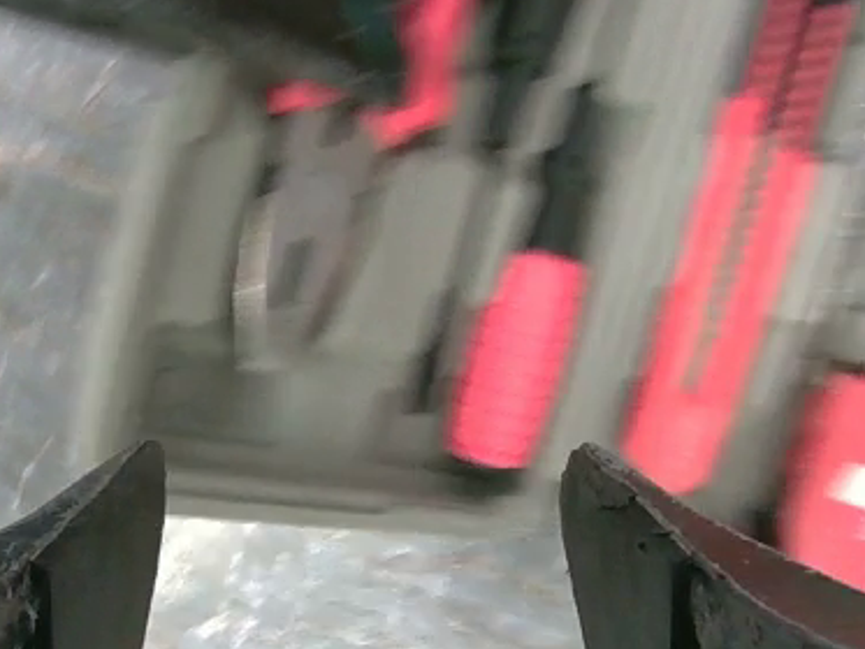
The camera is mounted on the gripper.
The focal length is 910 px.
The arm's lateral step to align the jaws with the red-handled screwdriver at (520, 346) is 3.7 centimetres to the right.
